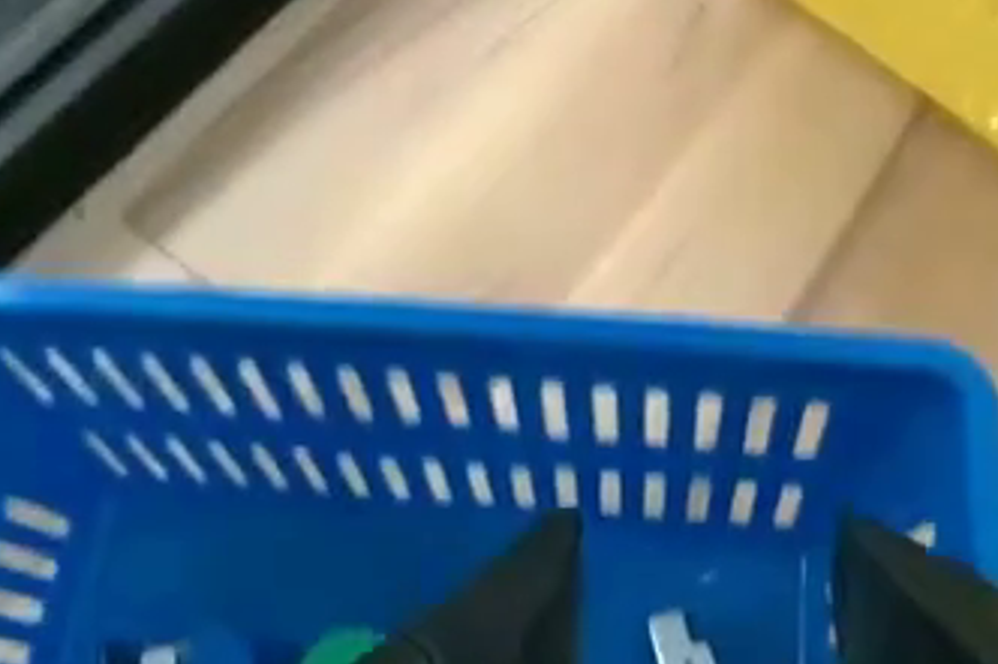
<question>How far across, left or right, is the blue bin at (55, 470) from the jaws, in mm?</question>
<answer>Looks like 111 mm to the left.</answer>
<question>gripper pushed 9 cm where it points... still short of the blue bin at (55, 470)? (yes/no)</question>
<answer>No</answer>
